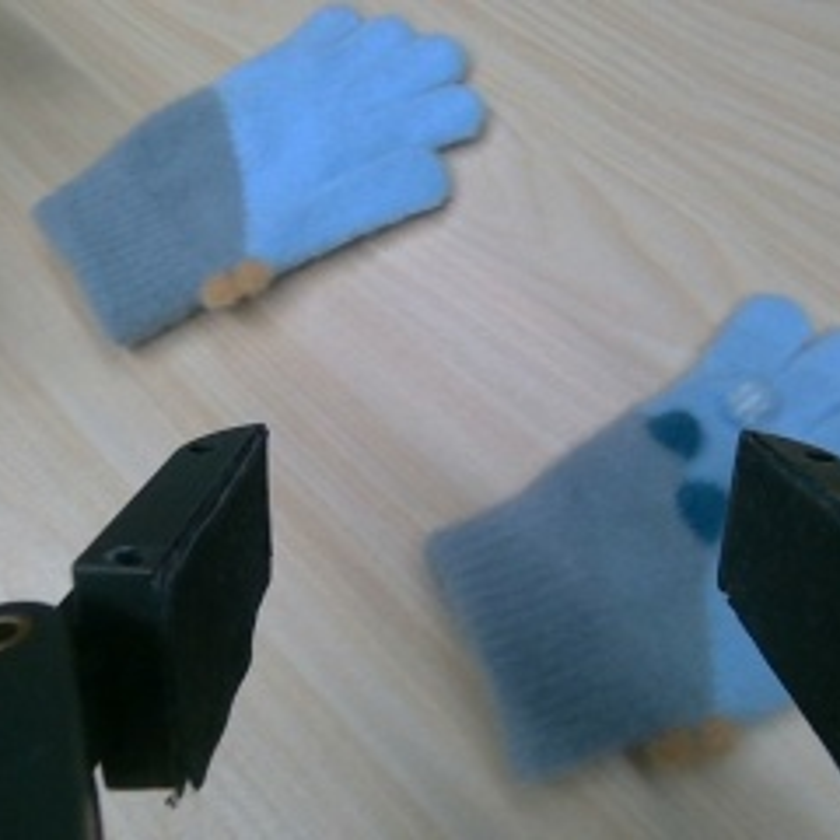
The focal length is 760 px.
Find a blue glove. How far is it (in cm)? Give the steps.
Pixel: (285, 162)
Edge pixels: (85, 291), (462, 56)
Apparent span = √((462 - 85)² + (291 - 56)²) = 444 px
True span ≈ 13.3 cm
Depth = focal length × true span / apparent span = 760 × 13.3 / 444 = 22.8 cm
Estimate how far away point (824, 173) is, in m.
0.216
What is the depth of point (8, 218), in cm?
23.6
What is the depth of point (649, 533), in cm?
16.5
